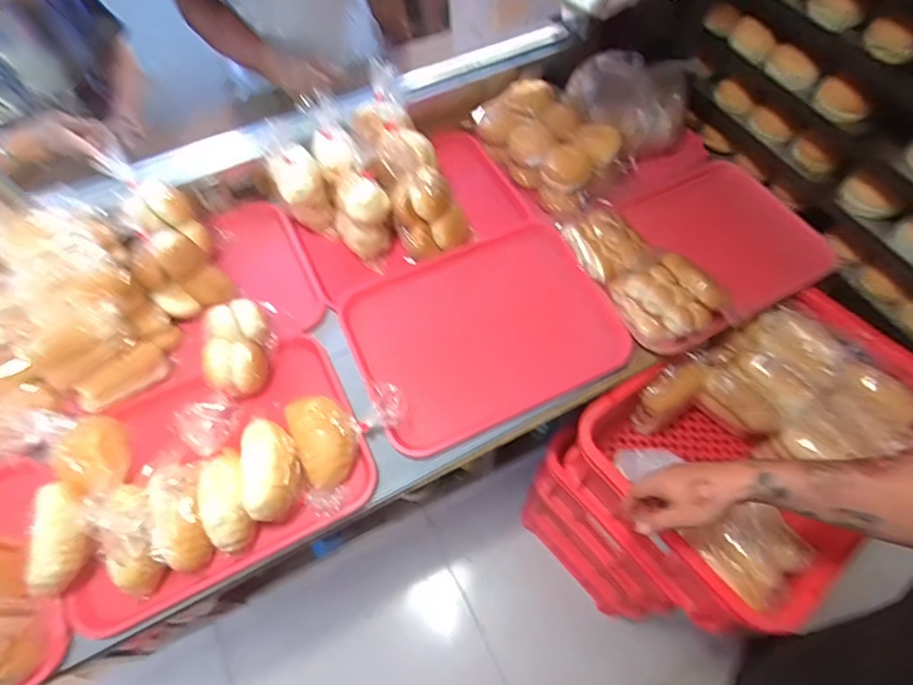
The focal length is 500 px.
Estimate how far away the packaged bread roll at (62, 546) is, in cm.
62.0
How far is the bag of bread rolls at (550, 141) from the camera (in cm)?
95.8
